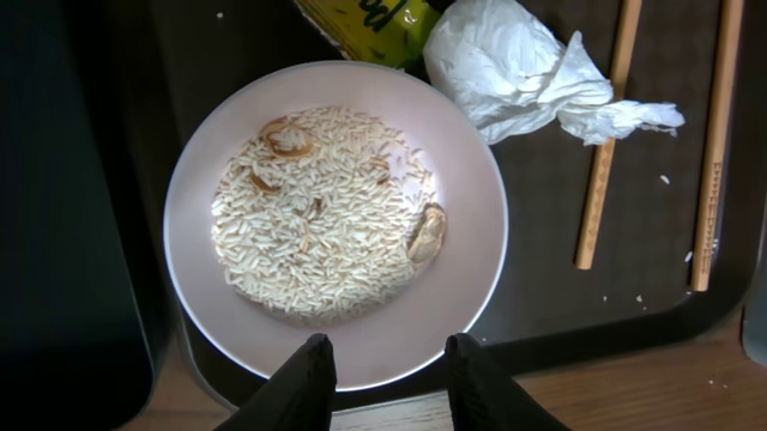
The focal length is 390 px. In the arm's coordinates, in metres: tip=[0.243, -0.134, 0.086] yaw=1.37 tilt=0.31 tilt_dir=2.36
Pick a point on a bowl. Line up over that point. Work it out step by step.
Bowl: pixel (390, 341)
Going straight down, the gripper lands at: (352, 257)
Offset right in the image ≈ 0.015 m
Offset up in the image ≈ -0.036 m
Image right, in the arm's axes = (cos(yaw), sin(yaw)) = (cos(1.37), sin(1.37)) = (0.199, 0.980)
Image up, in the arm's axes = (-sin(yaw), cos(yaw)) = (-0.980, 0.199)
Move = offset right × image right + offset up × image up = 0.015 × (0.199, 0.980) + (-0.036) × (-0.980, 0.199) = (0.038, 0.008) m
New position = tip + move = (0.243, -0.134) + (0.038, 0.008) = (0.281, -0.126) m
Distance to move = √(0.038² + 0.008²) = 0.039 m
Lined up before moving (within 0.02 m)? 0.039 ≥ 0.02, so no
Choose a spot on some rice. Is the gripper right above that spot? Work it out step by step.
Rice: pixel (313, 237)
Going straight down, the gripper lands at: (352, 257)
Offset right in the image ≈ -0.016 m
Offset up in the image ≈ 0.010 m
Image right, in the arm's axes = (cos(yaw), sin(yaw)) = (cos(1.37), sin(1.37)) = (0.199, 0.980)
Image up, in the arm's axes = (-sin(yaw), cos(yaw)) = (-0.980, 0.199)
Move = offset right × image right + offset up × image up = -0.016 × (0.199, 0.980) + 0.010 × (-0.980, 0.199) = (-0.013, -0.014) m
New position = tip + move = (0.243, -0.134) + (-0.013, -0.014) = (0.230, -0.148) m
Distance to move = √((-0.013)² + (-0.014)²) = 0.019 m
Lined up (within 0.02 m)? 0.019 < 0.02, so yes
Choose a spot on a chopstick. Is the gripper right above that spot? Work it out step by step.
Chopstick: pixel (584, 259)
Going straight down, the gripper lands at: (352, 257)
Offset right in the image ≈ 0.120 m
Offset up in the image ≈ -0.008 m
Image right, in the arm's axes = (cos(yaw), sin(yaw)) = (cos(1.37), sin(1.37)) = (0.199, 0.980)
Image up, in the arm's axes = (-sin(yaw), cos(yaw)) = (-0.980, 0.199)
Move = offset right × image right + offset up × image up = 0.120 × (0.199, 0.980) + (-0.008) × (-0.980, 0.199) = (0.032, 0.116) m
New position = tip + move = (0.243, -0.134) + (0.032, 0.116) = (0.275, -0.018) m
Distance to move = √(0.032² + 0.116²) = 0.120 m
Lined up (within 0.02 m)? 0.120 ≥ 0.02, so no
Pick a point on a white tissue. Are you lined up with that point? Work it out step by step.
White tissue: pixel (518, 82)
Going straight down, the gripper lands at: (352, 257)
Offset right in the image ≈ 0.067 m
Offset up in the image ≈ 0.075 m
Image right, in the arm's axes = (cos(yaw), sin(yaw)) = (cos(1.37), sin(1.37)) = (0.199, 0.980)
Image up, in the arm's axes = (-sin(yaw), cos(yaw)) = (-0.980, 0.199)
Move = offset right × image right + offset up × image up = 0.067 × (0.199, 0.980) + 0.075 × (-0.980, 0.199) = (-0.060, 0.081) m
New position = tip + move = (0.243, -0.134) + (-0.060, 0.081) = (0.183, -0.053) m
Distance to move = √((-0.060)² + 0.081²) = 0.101 m
Lined up (within 0.02 m)? 0.101 ≥ 0.02, so no
